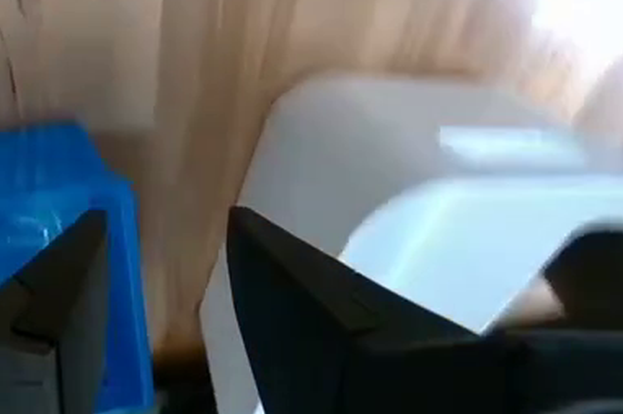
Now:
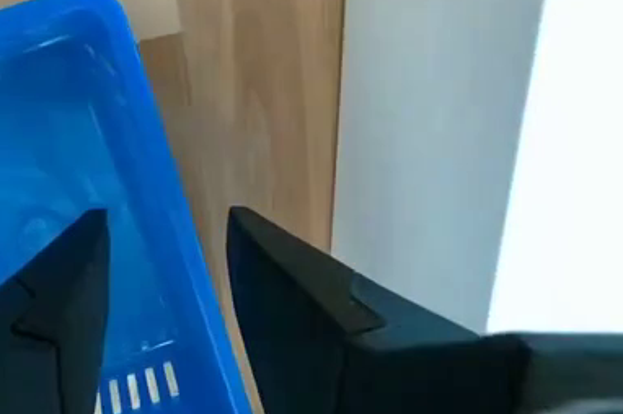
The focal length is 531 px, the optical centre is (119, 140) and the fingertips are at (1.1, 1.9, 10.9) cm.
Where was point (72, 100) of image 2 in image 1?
[69, 180]
